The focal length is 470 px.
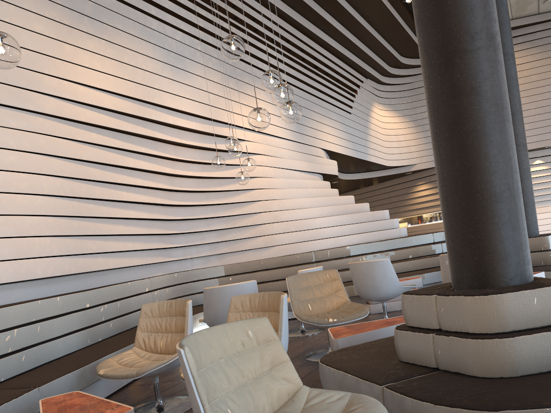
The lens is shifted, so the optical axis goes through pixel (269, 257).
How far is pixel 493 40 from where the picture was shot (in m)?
2.21

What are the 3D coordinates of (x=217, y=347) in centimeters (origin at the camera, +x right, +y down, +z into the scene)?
(-21, 36, 192)

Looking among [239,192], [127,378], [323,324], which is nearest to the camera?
[127,378]

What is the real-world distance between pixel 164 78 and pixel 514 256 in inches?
183

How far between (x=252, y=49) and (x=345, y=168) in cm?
579

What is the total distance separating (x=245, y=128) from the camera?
7109 mm

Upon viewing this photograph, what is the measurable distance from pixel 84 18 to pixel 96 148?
127 cm

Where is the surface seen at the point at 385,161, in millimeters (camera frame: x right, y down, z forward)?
(3216, -2692, 13267)

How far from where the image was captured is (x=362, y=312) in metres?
4.17

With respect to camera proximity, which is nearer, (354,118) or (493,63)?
(493,63)

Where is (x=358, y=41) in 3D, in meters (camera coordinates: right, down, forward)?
(2.05, -5.03, 11.03)

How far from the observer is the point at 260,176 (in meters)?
7.30

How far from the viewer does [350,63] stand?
38.0 feet

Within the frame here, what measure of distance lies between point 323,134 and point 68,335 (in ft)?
22.6

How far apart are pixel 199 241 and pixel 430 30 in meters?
5.03

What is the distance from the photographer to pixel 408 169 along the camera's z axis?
1398 centimetres

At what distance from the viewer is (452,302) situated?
2184 mm

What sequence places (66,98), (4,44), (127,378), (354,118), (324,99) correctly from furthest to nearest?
(354,118), (324,99), (66,98), (127,378), (4,44)

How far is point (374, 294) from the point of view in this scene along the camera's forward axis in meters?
5.31

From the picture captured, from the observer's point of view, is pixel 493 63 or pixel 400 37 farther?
pixel 400 37

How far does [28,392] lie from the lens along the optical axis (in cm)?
304

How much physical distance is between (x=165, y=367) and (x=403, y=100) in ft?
41.9

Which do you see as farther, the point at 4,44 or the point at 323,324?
the point at 323,324
